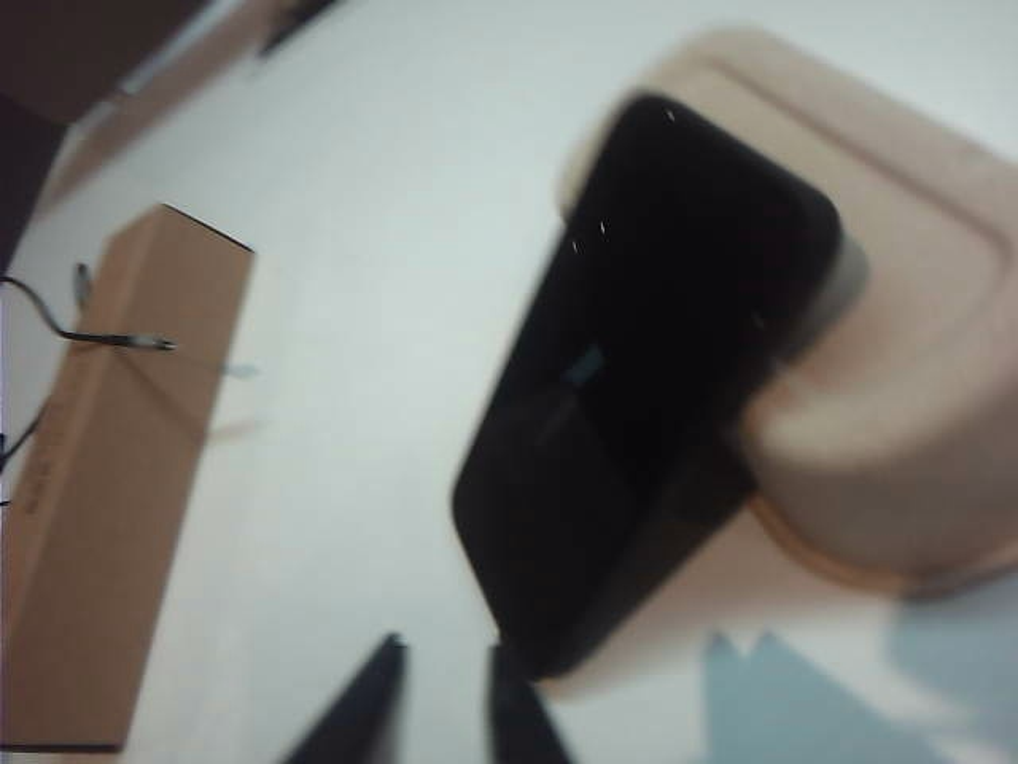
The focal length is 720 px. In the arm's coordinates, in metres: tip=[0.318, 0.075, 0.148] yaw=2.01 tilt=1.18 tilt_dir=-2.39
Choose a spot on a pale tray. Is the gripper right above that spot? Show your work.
Pale tray: pixel (891, 414)
Going straight down, the gripper lands at: (779, 737)
Offset right in the image ~ 0.049 m
Offset up in the image ~ 0.053 m
Image right, in the arm's axes = (cos(yaw), sin(yaw)) = (cos(2.01), sin(2.01)) = (-0.425, 0.905)
Image up, in the arm's axes = (-sin(yaw), cos(yaw)) = (-0.905, -0.425)
Move = offset right * image right + offset up * image up = 0.049 * (-0.425, 0.905) + 0.053 * (-0.905, -0.425) = (-0.069, 0.022) m
Target = tip + move = (0.318, 0.075) + (-0.069, 0.022) = (0.249, 0.097) m
Distance to move = sqrt((-0.069)**2 + 0.022**2) = 0.072 m
Lined up (within 0.02 m)? 0.072 >= 0.02, so no
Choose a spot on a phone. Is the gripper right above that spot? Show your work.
Phone: pixel (644, 374)
Going straight down, the gripper lands at: (779, 737)
Offset right in the image ~ 0.002 m
Offset up in the image ~ 0.073 m
Image right, in the arm's axes = (cos(yaw), sin(yaw)) = (cos(2.01), sin(2.01)) = (-0.425, 0.905)
Image up, in the arm's axes = (-sin(yaw), cos(yaw)) = (-0.905, -0.425)
Move = offset right * image right + offset up * image up = 0.002 * (-0.425, 0.905) + 0.073 * (-0.905, -0.425) = (-0.067, -0.029) m
Target = tip + move = (0.318, 0.075) + (-0.067, -0.029) = (0.251, 0.046) m
Distance to move = sqrt((-0.067)**2 + (-0.029)**2) = 0.073 m
Lined up (within 0.02 m)? 0.073 >= 0.02, so no
